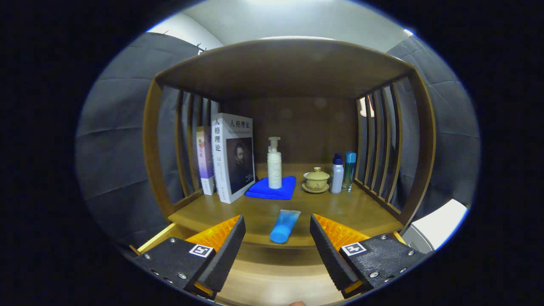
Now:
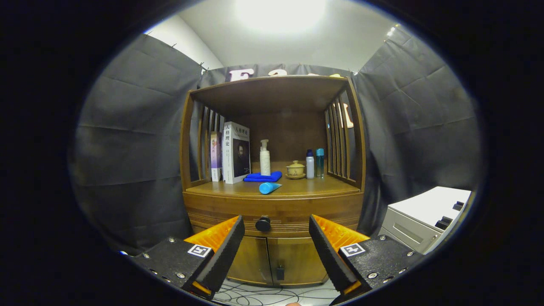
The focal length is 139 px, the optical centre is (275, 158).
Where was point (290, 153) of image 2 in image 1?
[308, 152]
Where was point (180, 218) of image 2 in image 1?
hidden
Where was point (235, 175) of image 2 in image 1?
[233, 190]
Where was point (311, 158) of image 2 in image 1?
[339, 167]
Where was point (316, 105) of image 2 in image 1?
[351, 89]
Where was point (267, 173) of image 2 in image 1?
[278, 184]
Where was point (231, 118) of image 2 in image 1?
[226, 106]
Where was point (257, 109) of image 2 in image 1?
[264, 90]
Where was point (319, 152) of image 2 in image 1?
[351, 158]
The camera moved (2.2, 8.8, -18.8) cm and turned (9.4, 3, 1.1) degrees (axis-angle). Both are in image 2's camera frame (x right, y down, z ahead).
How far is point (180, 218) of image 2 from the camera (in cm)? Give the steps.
In image 1: hidden, so can't triangulate
Depth ≈ 76.8 cm
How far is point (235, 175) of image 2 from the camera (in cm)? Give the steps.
In image 1: (233, 190)
Lens distortion: too large to triangulate
Depth ≈ 52.4 cm
